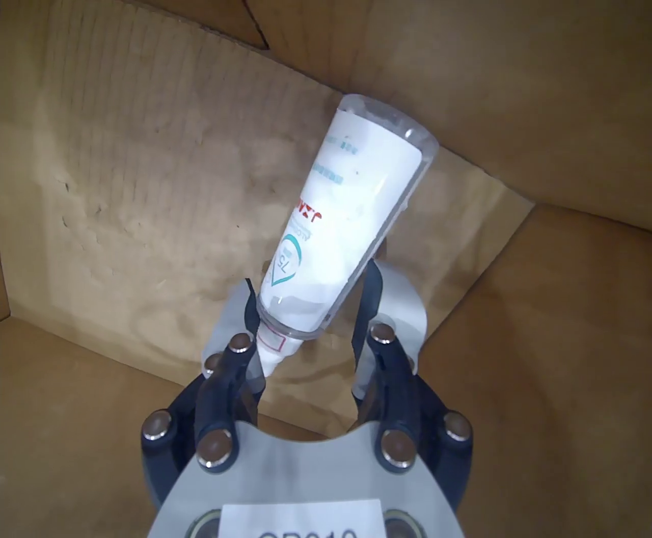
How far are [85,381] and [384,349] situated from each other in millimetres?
219

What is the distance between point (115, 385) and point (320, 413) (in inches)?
6.18

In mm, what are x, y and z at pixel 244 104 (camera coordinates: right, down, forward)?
(-35, -73, 108)

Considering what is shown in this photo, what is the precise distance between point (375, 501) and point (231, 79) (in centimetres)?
15.0

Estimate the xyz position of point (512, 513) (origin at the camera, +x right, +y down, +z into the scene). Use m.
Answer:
(0.063, 0.082, 0.073)

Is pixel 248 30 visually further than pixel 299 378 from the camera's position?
No

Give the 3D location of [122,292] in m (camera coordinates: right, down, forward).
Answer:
(-0.130, 0.018, 0.157)

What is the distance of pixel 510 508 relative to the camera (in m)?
0.074

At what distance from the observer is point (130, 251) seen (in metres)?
0.144

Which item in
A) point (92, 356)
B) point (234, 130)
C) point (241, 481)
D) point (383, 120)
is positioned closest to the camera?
point (241, 481)

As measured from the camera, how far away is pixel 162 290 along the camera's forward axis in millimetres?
155

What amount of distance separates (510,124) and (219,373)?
0.356ft

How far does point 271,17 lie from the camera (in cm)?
6.7

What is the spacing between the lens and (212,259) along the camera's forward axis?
14.3 cm

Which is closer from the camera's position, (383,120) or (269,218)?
(383,120)

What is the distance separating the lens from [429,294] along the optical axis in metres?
0.145

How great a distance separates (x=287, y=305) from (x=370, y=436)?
0.062 metres

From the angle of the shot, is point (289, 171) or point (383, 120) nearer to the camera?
point (383, 120)

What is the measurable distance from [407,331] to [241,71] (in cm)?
12.8

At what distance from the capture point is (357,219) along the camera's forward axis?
0.305 feet

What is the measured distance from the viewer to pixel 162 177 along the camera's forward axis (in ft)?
0.409

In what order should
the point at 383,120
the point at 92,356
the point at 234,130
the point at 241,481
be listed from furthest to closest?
1. the point at 92,356
2. the point at 234,130
3. the point at 383,120
4. the point at 241,481

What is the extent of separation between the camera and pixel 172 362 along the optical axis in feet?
0.594
